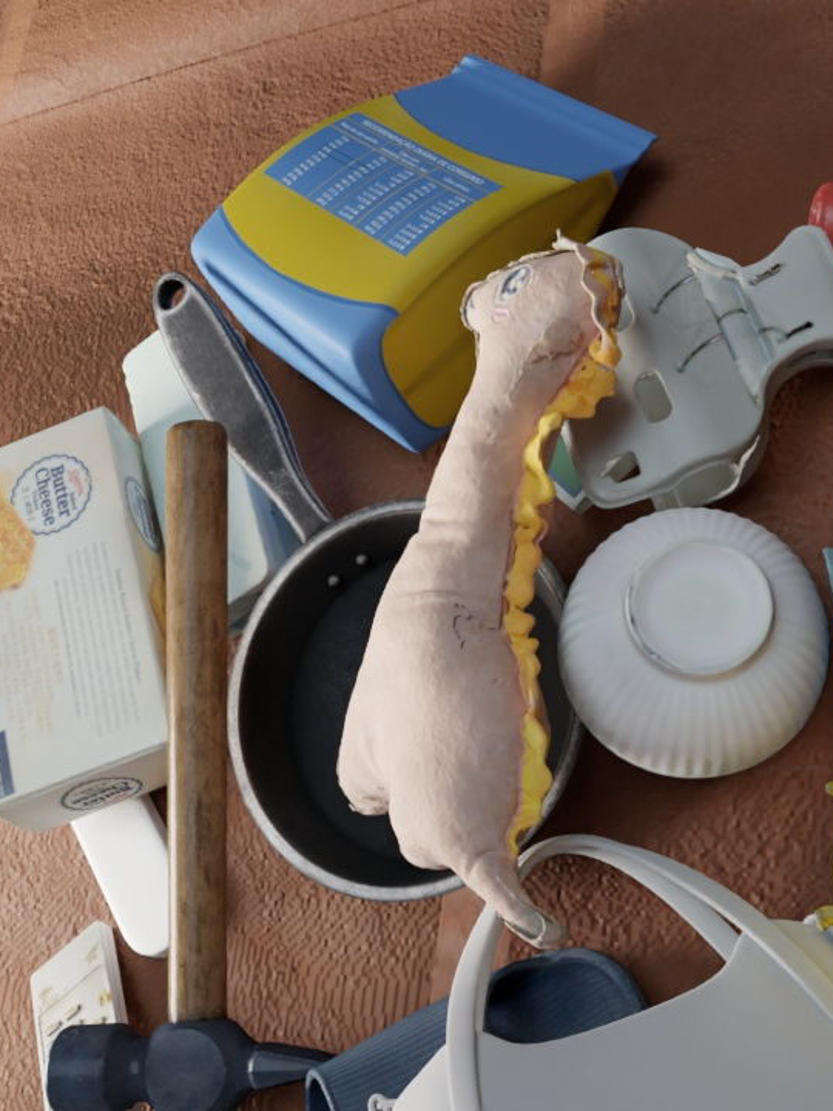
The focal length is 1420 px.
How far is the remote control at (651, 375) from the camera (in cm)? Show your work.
Edge pixels: (658, 231), (658, 508)
Physical span across the view ≈ 13.6 cm
Span in the image = 508 - 231 = 277 px
Depth = focal length * physical span / span in the image = 1420 * 13.6 / 277 = 69.7 cm
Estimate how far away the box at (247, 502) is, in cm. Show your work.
Edge pixels: (121, 363), (265, 588)
Physical span across the view ≈ 15.0 cm
Span in the image = sqrt((265 - 121)^2 + (588 - 363)^2) = 267 px
Depth = focal length * physical span / span in the image = 1420 * 15.0 / 267 = 79.8 cm
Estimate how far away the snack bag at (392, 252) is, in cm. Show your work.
Edge pixels: (524, 76), (297, 370)
Physical span across the view ≈ 19.9 cm
Span in the image = sqrt((524 - 297)^2 + (370 - 76)^2) = 371 px
Depth = focal length * physical span / span in the image = 1420 * 19.9 / 371 = 76.2 cm
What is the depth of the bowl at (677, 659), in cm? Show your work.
Edge pixels: (696, 507), (696, 779)
Physical span across the view ≈ 11.3 cm
Span in the image = 779 - 507 = 272 px
Depth = focal length * physical span / span in the image = 1420 * 11.3 / 272 = 59.0 cm
